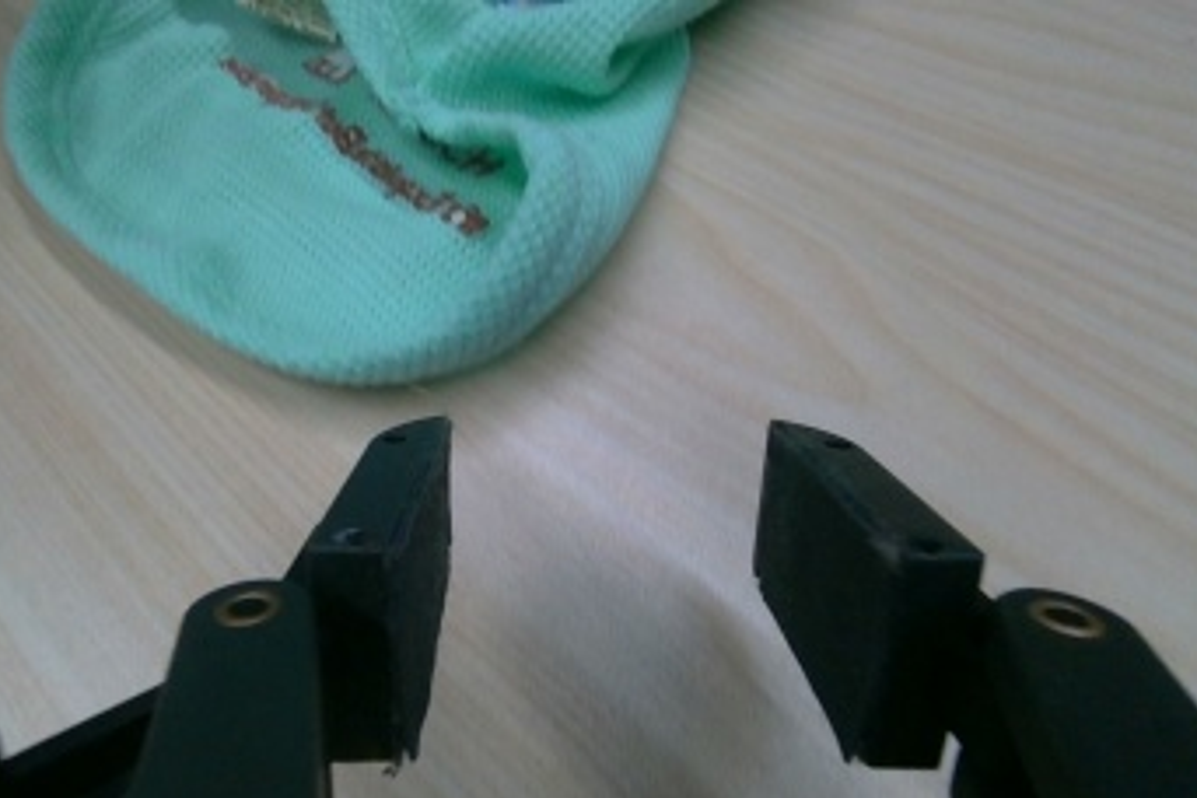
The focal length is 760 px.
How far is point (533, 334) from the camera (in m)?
0.150
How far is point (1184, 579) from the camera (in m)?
0.119
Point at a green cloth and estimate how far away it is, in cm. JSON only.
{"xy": [365, 197], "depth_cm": 16.7}
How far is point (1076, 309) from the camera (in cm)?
14.7
